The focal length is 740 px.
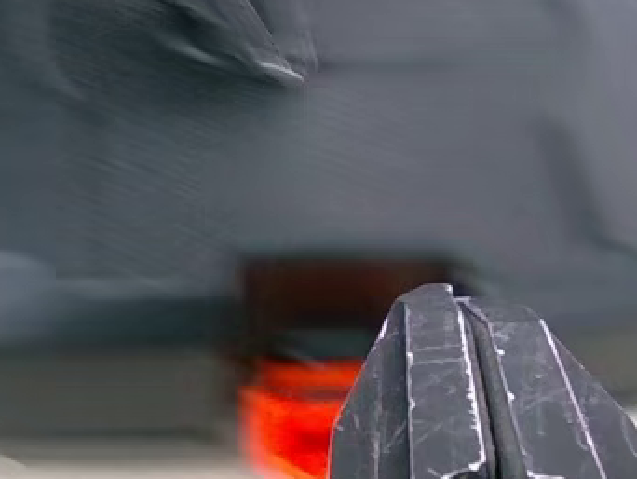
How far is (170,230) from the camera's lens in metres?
0.12

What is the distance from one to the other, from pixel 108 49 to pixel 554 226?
8.3 cm

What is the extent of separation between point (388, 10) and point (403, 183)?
4.0cm

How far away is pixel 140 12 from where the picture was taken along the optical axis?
0.14 meters

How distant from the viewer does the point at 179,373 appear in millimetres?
118

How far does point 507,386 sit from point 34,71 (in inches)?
3.96

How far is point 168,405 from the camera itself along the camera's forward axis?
0.12 m

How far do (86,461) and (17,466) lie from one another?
0.01m

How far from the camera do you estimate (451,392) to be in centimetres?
6.9

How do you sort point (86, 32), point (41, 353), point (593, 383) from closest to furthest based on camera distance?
point (593, 383) → point (41, 353) → point (86, 32)

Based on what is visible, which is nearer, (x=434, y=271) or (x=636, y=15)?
(x=434, y=271)

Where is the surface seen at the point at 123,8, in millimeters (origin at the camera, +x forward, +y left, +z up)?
(137, 34, 40)

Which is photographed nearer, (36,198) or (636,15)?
(36,198)

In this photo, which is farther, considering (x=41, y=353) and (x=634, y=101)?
(x=634, y=101)

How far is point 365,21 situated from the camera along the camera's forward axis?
0.14m

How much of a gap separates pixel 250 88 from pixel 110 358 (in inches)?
2.02

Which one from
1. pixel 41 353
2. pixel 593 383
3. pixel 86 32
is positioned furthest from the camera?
pixel 86 32

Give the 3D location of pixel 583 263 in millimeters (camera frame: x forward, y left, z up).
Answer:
(124, -46, -4)

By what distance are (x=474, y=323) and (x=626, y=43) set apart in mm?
90

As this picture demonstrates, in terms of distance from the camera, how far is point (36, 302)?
11.3cm

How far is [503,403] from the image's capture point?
2.70 inches

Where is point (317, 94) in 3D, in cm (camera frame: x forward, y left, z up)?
(13.3, 0.0, 2.5)

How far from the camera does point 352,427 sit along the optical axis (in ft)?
0.22
